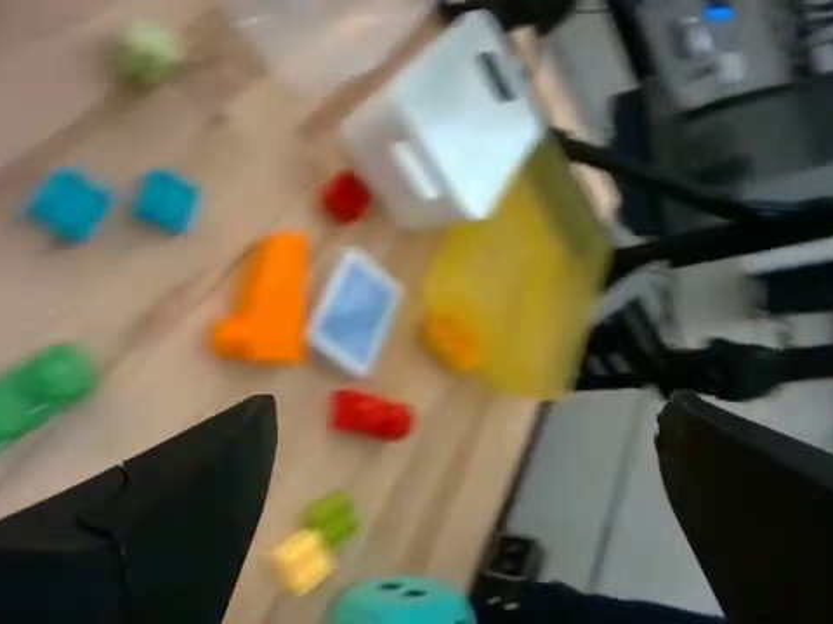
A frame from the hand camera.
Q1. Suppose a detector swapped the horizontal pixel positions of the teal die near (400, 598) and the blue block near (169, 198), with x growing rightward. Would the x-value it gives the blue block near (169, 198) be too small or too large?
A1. Too large.

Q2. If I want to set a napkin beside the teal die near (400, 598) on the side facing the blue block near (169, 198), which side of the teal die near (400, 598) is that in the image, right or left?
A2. Left.

